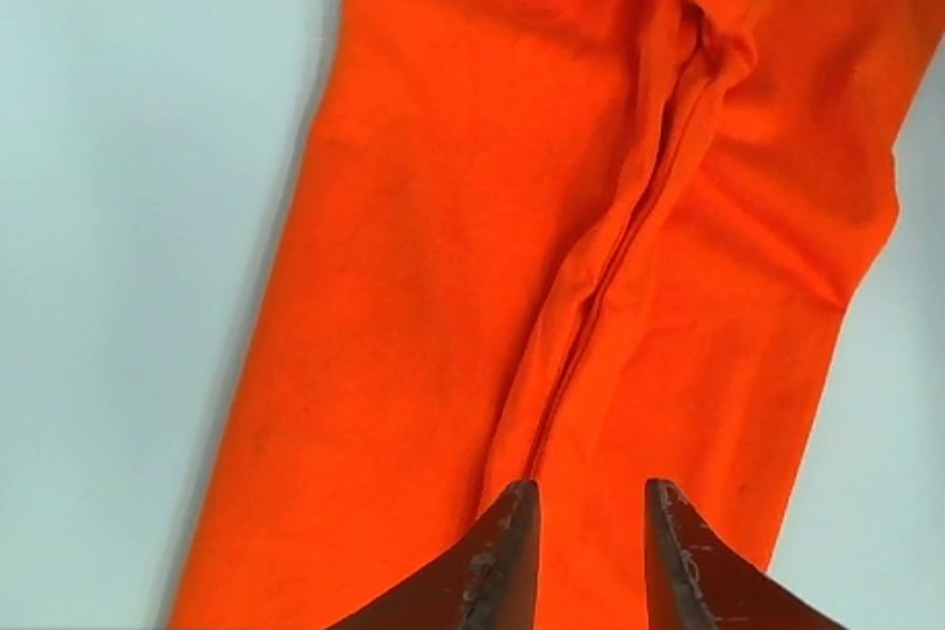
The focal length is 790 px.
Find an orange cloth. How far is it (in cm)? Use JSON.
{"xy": [593, 213], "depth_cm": 26.2}
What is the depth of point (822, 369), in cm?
29.6
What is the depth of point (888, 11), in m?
0.296
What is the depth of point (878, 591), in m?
0.324
